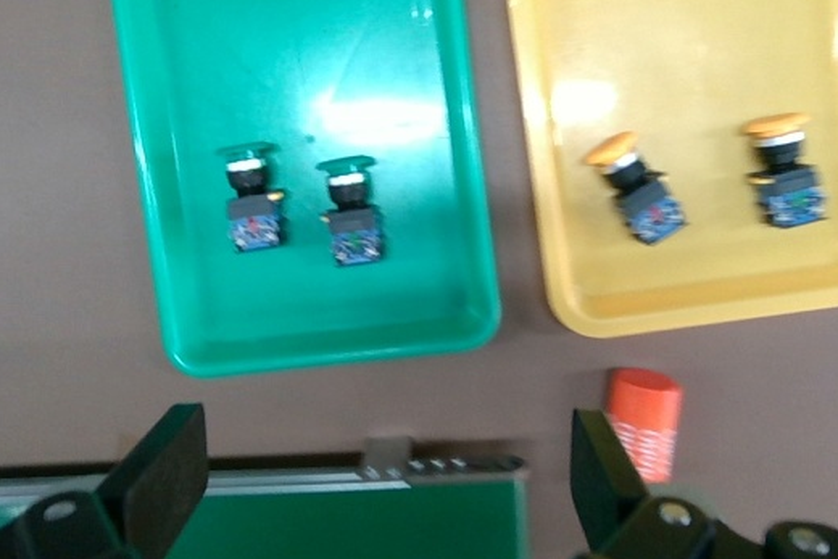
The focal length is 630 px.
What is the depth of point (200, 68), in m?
0.476
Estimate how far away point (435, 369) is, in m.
0.483
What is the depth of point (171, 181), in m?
0.477
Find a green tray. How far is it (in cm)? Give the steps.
Pixel: (300, 26)
Edges: (135, 153), (475, 112)
Size in pixels = √((475 − 135)² + (153 − 112)²) = 342 px
True size ≈ 25.1 cm
Distance from the camera = focal length × true size / size in pixels = 630 × 25.1 / 342 = 46.2 cm
